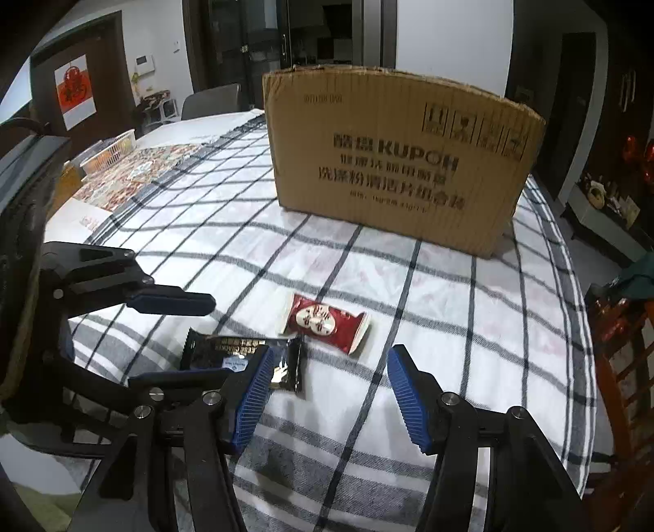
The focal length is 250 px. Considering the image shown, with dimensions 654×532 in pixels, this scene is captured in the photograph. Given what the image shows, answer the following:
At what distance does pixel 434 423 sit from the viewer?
67mm

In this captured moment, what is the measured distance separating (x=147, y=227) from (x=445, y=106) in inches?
14.47

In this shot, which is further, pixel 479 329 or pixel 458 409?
pixel 479 329

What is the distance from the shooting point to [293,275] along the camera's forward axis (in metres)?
0.214

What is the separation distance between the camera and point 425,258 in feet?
0.735

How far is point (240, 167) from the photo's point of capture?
36.2 cm

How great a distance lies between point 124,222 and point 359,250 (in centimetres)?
36.9

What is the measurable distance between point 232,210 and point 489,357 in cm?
30.6

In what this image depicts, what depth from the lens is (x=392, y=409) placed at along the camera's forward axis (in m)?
0.143

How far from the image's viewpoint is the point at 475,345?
0.545 feet

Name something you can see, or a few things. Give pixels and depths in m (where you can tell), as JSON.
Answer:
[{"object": "white basket", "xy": [109, 150]}, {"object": "box", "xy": [401, 167], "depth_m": 0.186}, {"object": "black packet", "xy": [240, 352], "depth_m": 0.159}, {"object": "patterned mat", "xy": [138, 171], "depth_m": 0.446}, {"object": "wooden chair", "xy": [626, 369]}]

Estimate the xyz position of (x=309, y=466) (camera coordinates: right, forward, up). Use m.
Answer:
(-0.013, 0.120, -0.110)

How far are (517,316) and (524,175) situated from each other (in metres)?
0.120

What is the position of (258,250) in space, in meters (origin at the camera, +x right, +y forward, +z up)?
(-0.070, 0.235, 0.030)

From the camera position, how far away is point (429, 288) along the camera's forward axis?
20.2cm

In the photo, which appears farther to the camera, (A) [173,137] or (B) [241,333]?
(A) [173,137]

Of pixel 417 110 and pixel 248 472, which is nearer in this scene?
pixel 248 472

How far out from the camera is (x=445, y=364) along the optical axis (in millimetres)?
159
